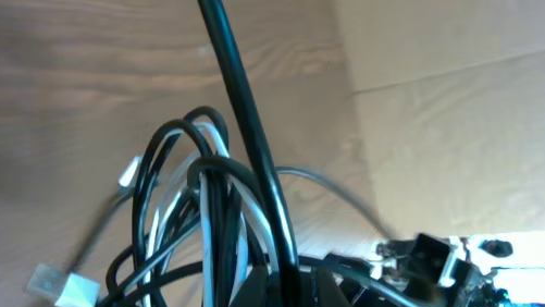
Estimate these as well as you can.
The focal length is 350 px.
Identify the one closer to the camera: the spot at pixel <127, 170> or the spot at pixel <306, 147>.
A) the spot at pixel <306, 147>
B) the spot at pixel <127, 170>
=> B
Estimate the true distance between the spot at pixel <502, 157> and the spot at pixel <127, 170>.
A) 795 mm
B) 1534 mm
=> A
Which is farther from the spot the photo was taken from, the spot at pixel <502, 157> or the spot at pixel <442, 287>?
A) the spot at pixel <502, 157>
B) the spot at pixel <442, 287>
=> A
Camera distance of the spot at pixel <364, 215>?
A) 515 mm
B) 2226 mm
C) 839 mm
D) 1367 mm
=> C
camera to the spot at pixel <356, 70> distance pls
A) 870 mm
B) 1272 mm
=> A
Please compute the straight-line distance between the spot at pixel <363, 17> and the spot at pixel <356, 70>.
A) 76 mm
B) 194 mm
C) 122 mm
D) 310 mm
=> C
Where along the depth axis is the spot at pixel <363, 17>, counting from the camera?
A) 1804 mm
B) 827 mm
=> B
